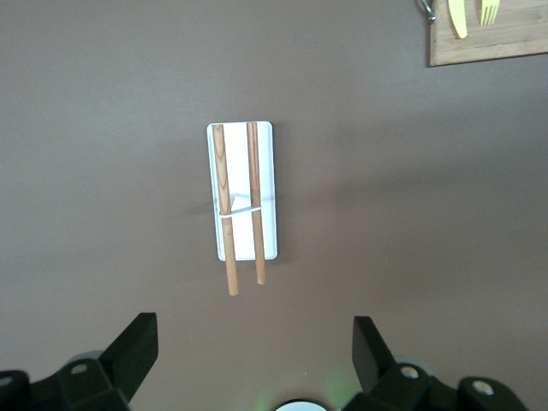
To point the jaws dead-on at the wooden stick @ (217, 128), how much should they move horizontally and vertically in the gripper's own frame? -> 64 mm to the left, 141 mm up
The wooden stick @ (217, 128): how far in front of the fingers, along the direction the hand points? -> 267 mm
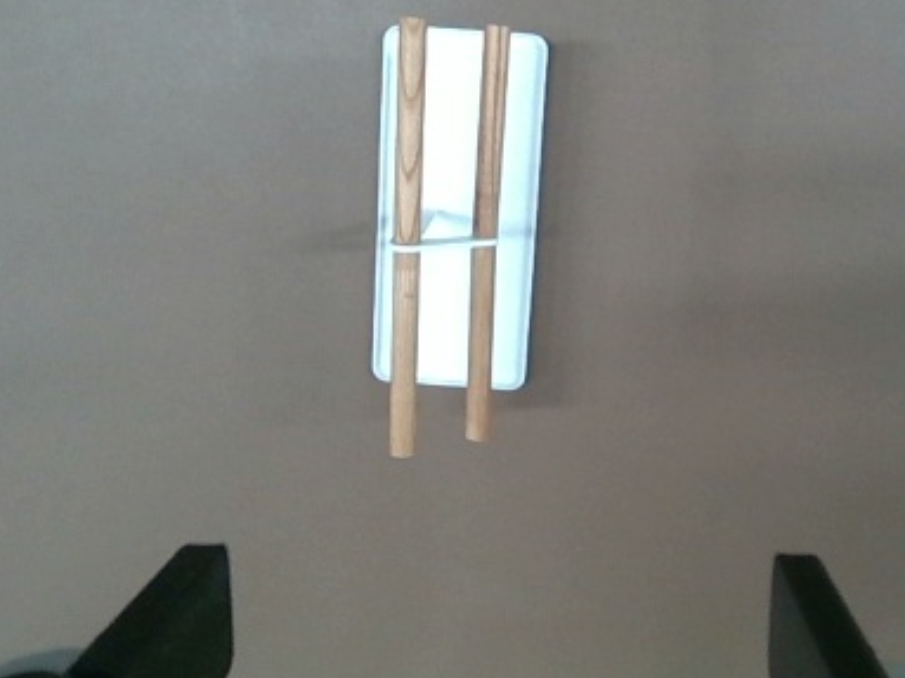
To point the jaws dead-on at the wooden stick @ (497, 36), how much should they move horizontally and vertically in the gripper's own frame? -> 24 mm to the left, 151 mm up
The wooden stick @ (497, 36): how far in front of the fingers, along the direction the hand points? -> 340 mm
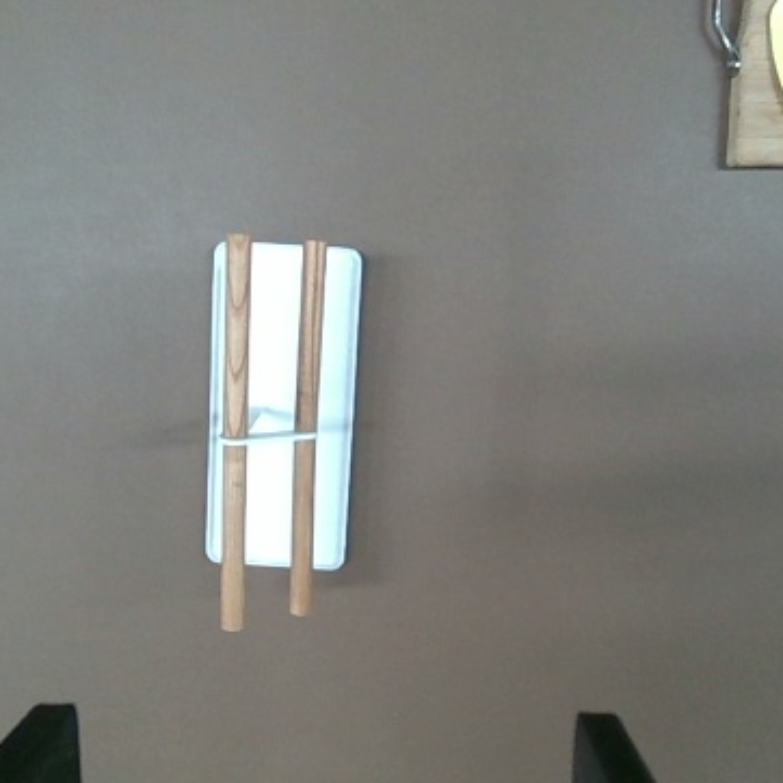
To point the jaws dead-on at the wooden stick @ (314, 249), how much should they move horizontally and vertically in the gripper's own frame? -> 30 mm to the left, 146 mm up
The wooden stick @ (314, 249): how far in front of the fingers, along the direction the hand points? -> 349 mm
